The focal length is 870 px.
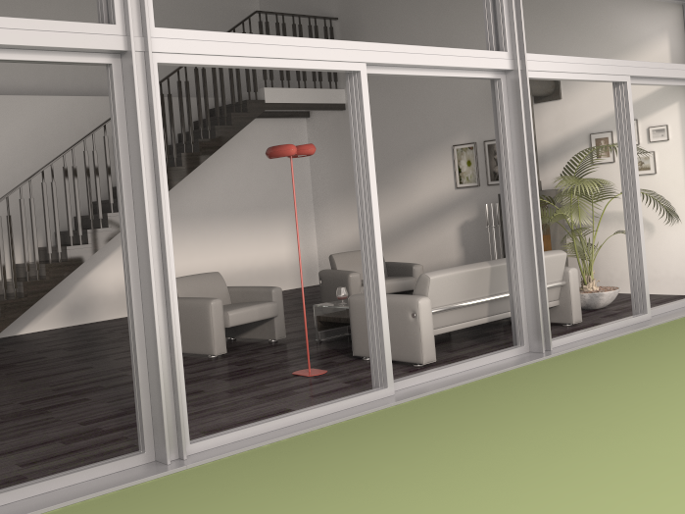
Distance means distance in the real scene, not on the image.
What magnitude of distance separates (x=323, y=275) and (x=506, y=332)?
2.66 meters

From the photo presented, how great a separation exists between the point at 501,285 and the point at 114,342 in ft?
14.5

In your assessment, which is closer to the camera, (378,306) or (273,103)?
(378,306)

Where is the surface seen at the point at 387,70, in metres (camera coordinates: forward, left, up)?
(5.89, -0.31, 1.28)

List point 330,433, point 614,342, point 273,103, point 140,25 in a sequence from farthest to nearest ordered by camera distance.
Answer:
point 273,103
point 614,342
point 330,433
point 140,25

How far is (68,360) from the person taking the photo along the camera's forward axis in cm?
857

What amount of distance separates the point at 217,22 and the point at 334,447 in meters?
10.6

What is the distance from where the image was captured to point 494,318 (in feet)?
24.3

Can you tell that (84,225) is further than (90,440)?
Yes

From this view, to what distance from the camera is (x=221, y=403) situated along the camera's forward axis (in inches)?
240

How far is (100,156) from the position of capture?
1161 cm

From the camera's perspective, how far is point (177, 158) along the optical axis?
1136 centimetres

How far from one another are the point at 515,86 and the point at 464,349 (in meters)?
2.21

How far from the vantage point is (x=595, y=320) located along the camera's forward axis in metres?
8.21

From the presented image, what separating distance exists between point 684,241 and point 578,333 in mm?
2790

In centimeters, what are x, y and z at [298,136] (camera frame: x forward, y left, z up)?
(1377, 70, 192)

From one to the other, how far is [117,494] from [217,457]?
611 millimetres

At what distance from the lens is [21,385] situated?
24.5 feet

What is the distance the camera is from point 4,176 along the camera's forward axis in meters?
10.8

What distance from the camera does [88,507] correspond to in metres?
4.16

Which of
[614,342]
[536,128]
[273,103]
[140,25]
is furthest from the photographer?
[273,103]

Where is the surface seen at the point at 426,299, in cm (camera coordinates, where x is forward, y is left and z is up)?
(669, -65, -32)

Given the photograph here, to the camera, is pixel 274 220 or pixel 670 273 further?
pixel 274 220
